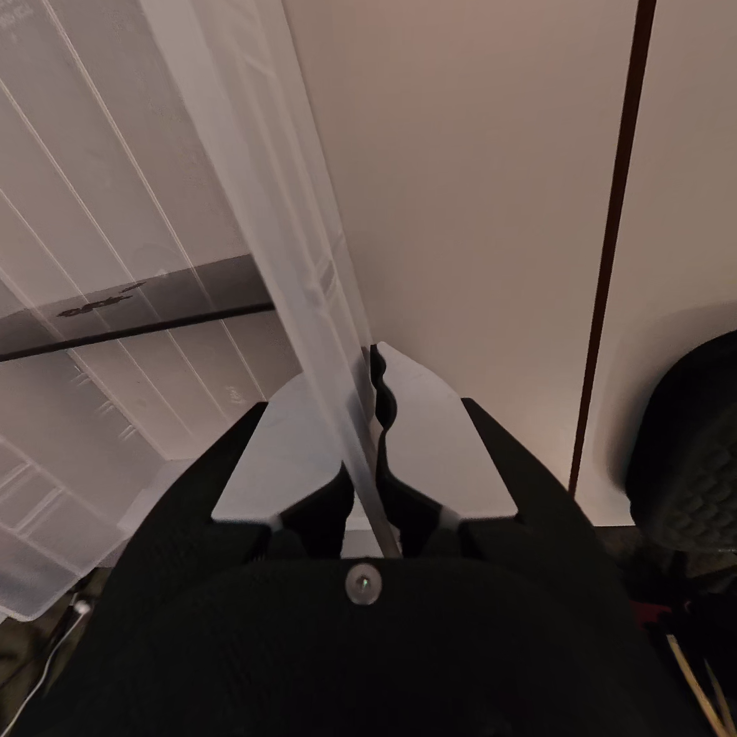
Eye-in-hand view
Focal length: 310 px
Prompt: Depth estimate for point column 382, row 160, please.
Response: 12.1 centimeters

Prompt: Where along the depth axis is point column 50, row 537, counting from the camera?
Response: 17.3 centimeters

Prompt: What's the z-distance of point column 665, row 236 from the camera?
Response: 14.1 centimeters

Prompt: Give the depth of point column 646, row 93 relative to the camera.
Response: 11.4 centimeters

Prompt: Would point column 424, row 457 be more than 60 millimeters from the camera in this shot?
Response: Yes

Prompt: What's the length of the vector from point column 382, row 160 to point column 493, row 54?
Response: 4.6 centimeters

